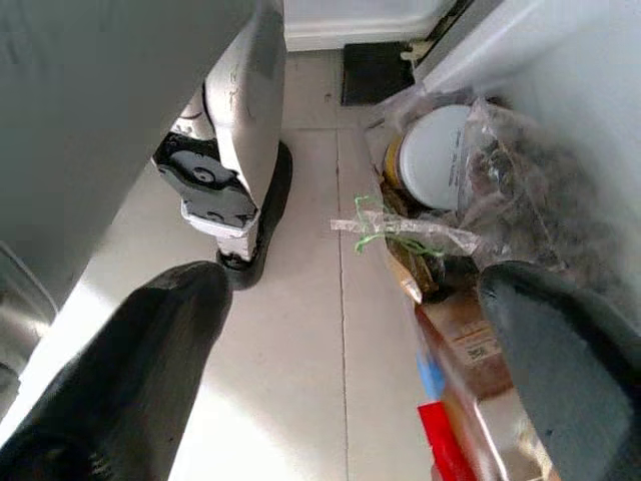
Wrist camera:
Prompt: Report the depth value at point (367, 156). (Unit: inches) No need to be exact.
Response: 22 in.

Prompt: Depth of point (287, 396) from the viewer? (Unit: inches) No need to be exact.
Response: 23 in.

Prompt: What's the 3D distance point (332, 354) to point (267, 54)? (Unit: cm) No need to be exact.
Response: 46 cm.

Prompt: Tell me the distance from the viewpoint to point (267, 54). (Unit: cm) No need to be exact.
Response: 20 cm.

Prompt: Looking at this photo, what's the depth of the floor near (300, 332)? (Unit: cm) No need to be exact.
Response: 57 cm.

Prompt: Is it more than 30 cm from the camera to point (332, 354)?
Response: Yes.

